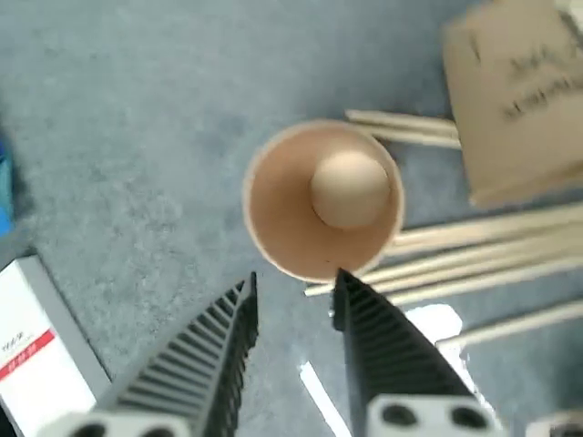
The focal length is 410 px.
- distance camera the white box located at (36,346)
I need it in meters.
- The z-distance from the camera to the white box located at (36,346) is 0.336m.
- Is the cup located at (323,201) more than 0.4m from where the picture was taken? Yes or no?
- no
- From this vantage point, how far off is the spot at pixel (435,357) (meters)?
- Seen from the camera, the spot at pixel (435,357) lies at a depth of 0.091m.
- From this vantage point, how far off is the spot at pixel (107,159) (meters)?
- The distance from the camera to the spot at pixel (107,159) is 0.321m.
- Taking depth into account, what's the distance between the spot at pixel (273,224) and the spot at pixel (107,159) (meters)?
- The Euclidean distance from the spot at pixel (273,224) to the spot at pixel (107,159) measures 0.179m.
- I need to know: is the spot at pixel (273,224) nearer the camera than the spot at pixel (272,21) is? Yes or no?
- yes
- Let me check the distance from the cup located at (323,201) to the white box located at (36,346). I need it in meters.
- Going straight from the cup located at (323,201) to the white box located at (36,346) covers 0.265m.
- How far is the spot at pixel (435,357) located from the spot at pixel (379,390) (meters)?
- The estimated distance from the spot at pixel (379,390) to the spot at pixel (435,357) is 0.017m.
